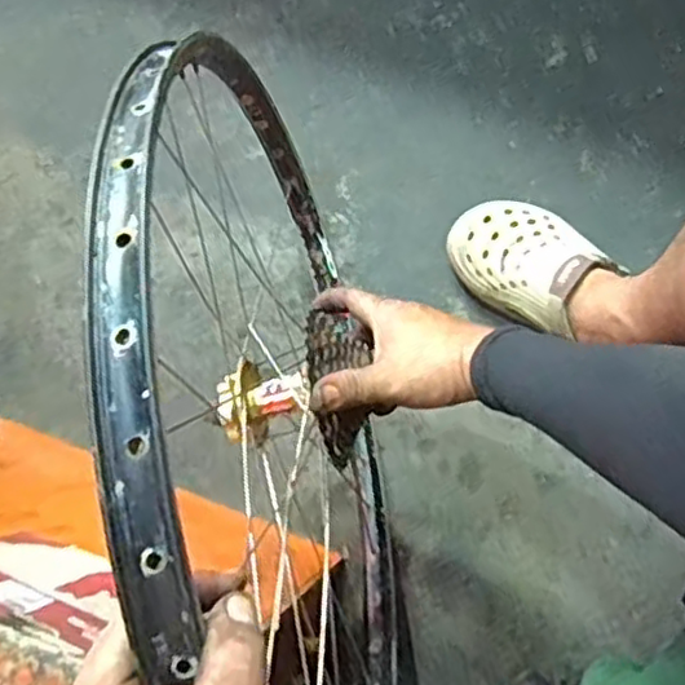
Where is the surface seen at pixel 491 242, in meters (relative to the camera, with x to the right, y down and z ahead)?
(0.168, -0.112, 0.847)

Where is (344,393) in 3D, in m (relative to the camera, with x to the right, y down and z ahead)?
(0.005, 0.031, 0.578)

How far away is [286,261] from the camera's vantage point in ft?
3.126

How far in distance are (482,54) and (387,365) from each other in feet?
1.745

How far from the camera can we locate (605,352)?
1.537 ft

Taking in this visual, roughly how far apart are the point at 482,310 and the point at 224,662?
1.985 ft

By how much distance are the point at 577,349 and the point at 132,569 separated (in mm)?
271

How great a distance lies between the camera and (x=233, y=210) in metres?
0.977

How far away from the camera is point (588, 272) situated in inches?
30.87

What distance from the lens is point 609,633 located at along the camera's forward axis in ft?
2.807

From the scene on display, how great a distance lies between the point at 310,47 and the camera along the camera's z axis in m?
0.979

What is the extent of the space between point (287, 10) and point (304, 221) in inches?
13.32

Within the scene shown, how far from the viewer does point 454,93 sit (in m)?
0.933

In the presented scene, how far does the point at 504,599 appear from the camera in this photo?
0.885 m

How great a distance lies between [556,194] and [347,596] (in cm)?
49.1

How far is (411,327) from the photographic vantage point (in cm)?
59.5

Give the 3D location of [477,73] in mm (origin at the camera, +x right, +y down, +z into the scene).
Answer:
(171, -341, 925)

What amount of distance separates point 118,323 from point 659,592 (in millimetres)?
683
